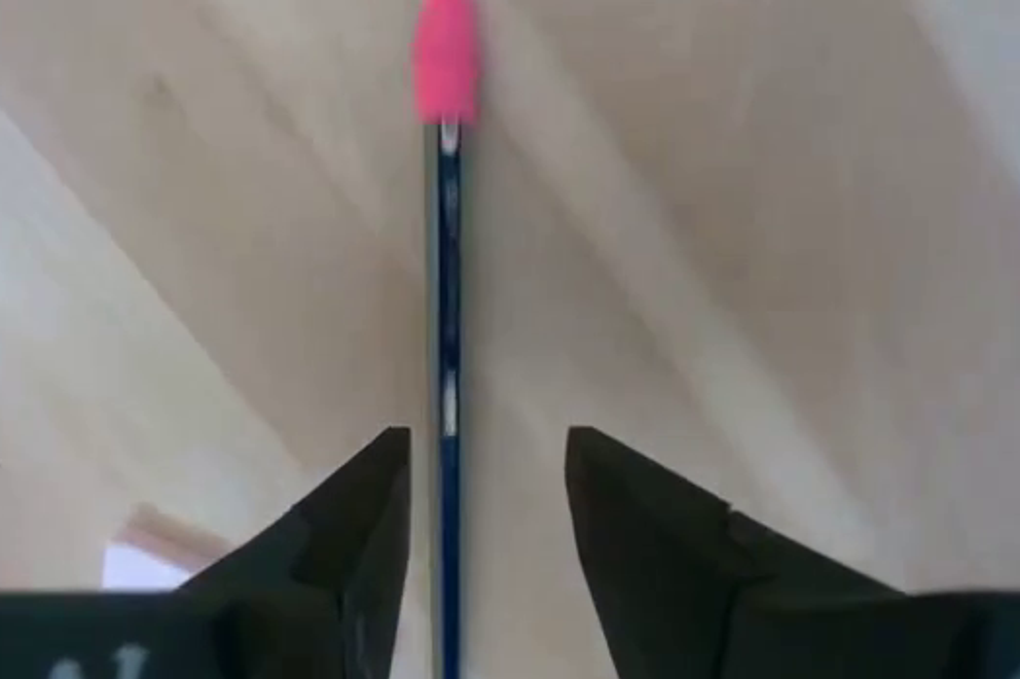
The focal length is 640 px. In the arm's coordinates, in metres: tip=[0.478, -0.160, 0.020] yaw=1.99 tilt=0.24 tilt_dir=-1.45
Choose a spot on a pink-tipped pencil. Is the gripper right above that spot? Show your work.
Pink-tipped pencil: pixel (444, 57)
Going straight down, the gripper lands at: (513, 409)
Error right in the image ≈ -0.014 m
Error up in the image ≈ 0.067 m
Image right, in the arm's axes = (cos(yaw), sin(yaw)) = (cos(1.99), sin(1.99)) = (-0.407, 0.913)
Image up, in the arm's axes = (-sin(yaw), cos(yaw)) = (-0.913, -0.407)
Move = error right * image right + error up * image up = -0.014 * (-0.407, 0.913) + 0.067 * (-0.913, -0.407) = (-0.055, -0.040) m
Goal = tip + move = (0.478, -0.160) + (-0.055, -0.040) = (0.423, -0.200) m
Distance to move = sqrt((-0.055)^2 + (-0.040)^2) = 0.068 m
Lined up (within 0.02 m)? 0.068 >= 0.02, so no
